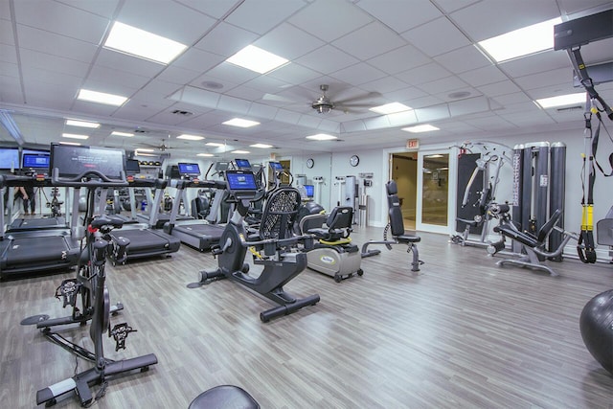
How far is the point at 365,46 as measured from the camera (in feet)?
10.3

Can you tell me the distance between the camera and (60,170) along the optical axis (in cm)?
260

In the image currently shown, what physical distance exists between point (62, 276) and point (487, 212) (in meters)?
7.22

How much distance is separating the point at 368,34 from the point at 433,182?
6.72 m

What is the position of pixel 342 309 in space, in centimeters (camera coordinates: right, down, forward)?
(37, 109, 305)

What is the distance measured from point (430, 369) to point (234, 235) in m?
2.46

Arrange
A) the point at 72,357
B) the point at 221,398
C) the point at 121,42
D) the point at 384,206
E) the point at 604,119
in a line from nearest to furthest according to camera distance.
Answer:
the point at 221,398 < the point at 72,357 < the point at 121,42 < the point at 604,119 < the point at 384,206

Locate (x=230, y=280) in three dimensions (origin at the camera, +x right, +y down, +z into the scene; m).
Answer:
(-0.98, 0.98, 3.81)

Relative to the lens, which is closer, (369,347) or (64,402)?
(64,402)

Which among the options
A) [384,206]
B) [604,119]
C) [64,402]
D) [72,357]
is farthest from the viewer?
[384,206]

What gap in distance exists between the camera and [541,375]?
6.62 ft

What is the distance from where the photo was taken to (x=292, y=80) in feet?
13.9

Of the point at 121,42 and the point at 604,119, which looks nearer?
the point at 121,42

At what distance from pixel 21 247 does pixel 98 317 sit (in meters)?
3.49

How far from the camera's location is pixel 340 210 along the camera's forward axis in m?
4.21

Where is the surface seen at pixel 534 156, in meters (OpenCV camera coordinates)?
(4.29, -0.90, 5.55)

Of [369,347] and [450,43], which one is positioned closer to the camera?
[369,347]

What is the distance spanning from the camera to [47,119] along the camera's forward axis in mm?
6344

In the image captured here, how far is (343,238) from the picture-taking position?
442 cm

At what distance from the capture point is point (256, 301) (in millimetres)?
3209

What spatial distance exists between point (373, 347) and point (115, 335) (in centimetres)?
180

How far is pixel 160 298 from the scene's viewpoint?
10.5 feet

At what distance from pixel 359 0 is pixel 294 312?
2828 millimetres
